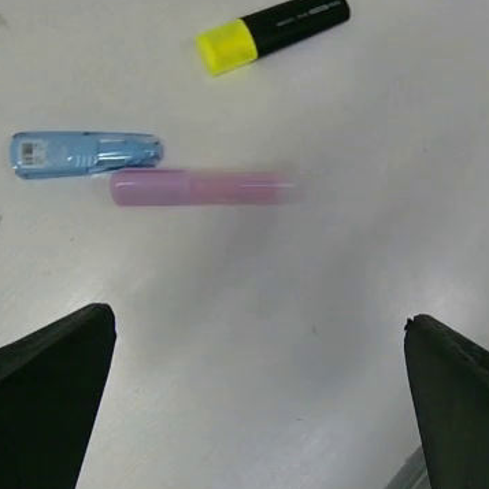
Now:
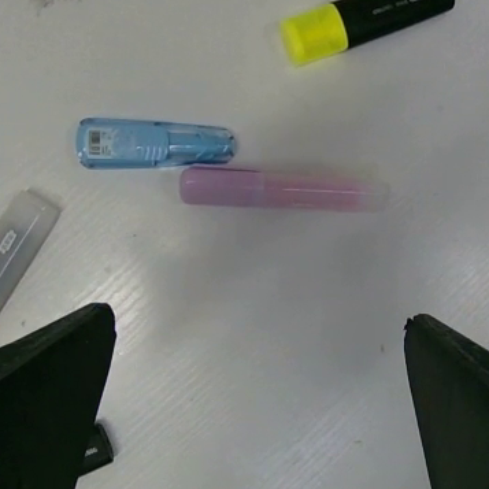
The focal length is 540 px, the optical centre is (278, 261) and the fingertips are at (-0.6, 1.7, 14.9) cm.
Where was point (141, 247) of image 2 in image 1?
[81, 250]
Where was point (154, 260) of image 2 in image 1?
[94, 262]
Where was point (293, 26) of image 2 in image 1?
[207, 41]
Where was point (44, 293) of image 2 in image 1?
out of view
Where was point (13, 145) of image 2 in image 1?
out of view
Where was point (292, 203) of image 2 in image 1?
[218, 198]
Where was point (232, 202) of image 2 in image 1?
[162, 201]
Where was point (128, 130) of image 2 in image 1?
[59, 141]
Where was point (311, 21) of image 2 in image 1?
[222, 35]
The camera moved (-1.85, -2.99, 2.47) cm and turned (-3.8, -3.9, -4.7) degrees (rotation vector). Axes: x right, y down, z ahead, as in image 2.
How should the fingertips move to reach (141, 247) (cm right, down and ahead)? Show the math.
Same point in image 1: (81, 250)
Lens distortion: small
Corrected for the turn = (81, 250) rotated by (3.8, 3.9, 4.7) degrees = (124, 200)
Disparity in y = 200 − 247 = -47 px
Pixels from centre = 200 − 261 = -61 px
Depth = (focal length × move down − pixels from centre × move ahead) / disparity = (540 × (-2.99) − (-61) × 2.47) / (-47) = (-1614.6 − (-150.67)) / (-47) = -1463.93 / (-47) = 31.1 cm
Right of the camera = (x − centre x) × depth / focal length = (141 − 278) × 31.1 / 540 = -7.9 cm
Down from the camera = (y − centre y) × depth / focal length = (247 − 261) × 31.1 / 540 = -0.8 cm
Offset = (right, down, depth) − fingertips = (-7.9, -0.8, 31.1) − (-0.6, 1.7, 14.9) = (-7.3, -2.5, 16.2) cm
Would closing now pinch that exact spot? no
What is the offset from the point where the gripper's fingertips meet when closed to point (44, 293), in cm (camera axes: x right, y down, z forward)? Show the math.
Same point in image 1: out of view, so can't triangulate
Depth by eye ≈ 29.9 cm
Right of the camera = (x − centre x) × depth / focal length = (44 − 278) × 29.9 / 540 = -13.0 cm
Down from the camera = (y − centre y) × depth / focal length = (293 − 261) × 29.9 / 540 = 1.8 cm
Offset = (right, down, depth) − fingertips = (-13.0, 1.8, 29.9) − (-0.6, 1.7, 14.9) = (-12.4, 0.1, 15.0) cm
Would closing now pinch that exact spot? no
